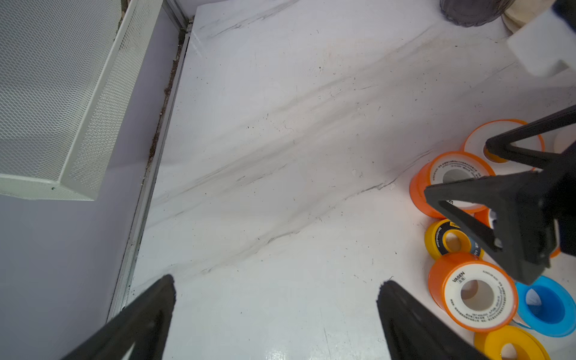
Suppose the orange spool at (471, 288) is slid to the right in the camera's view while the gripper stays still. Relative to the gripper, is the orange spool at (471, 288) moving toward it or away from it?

Away from it.

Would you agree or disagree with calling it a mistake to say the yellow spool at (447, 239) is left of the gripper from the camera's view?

Agree.

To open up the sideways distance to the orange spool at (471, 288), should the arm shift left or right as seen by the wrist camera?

Left.

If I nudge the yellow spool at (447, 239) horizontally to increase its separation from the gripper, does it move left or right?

Right.

